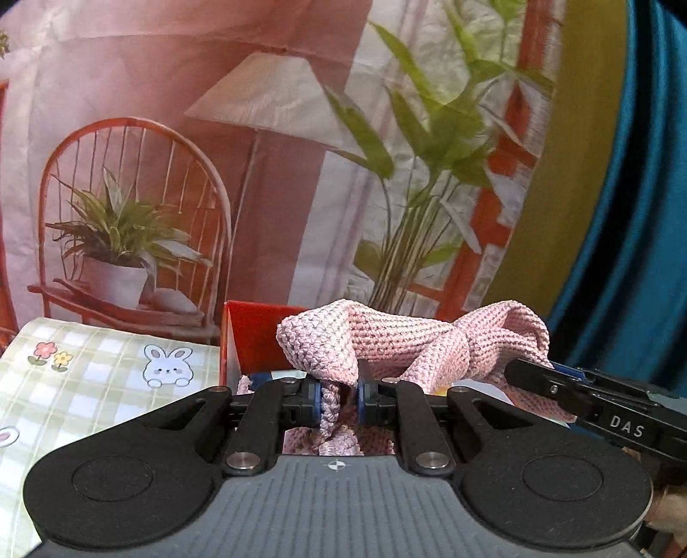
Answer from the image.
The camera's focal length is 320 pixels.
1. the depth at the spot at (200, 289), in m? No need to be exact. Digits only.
0.51
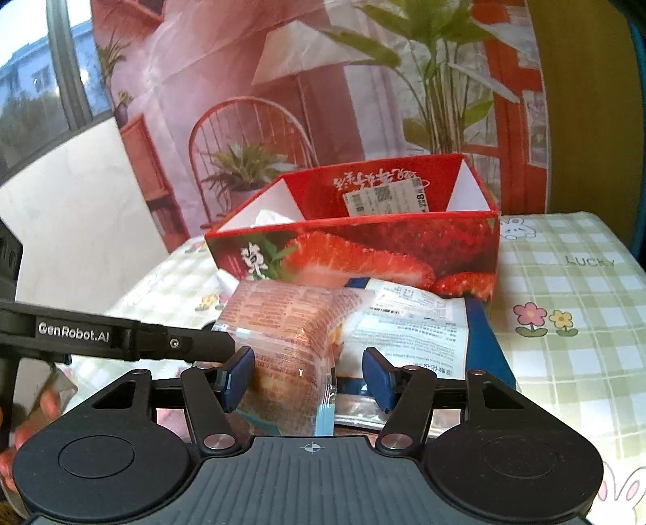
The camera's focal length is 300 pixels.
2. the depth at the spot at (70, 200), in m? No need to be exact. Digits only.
0.91
